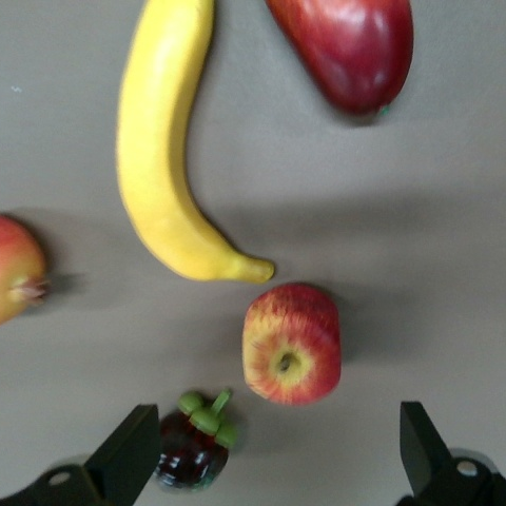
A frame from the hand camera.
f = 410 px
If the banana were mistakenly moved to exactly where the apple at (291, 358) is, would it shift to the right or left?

Right.

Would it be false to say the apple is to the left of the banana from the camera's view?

Yes.

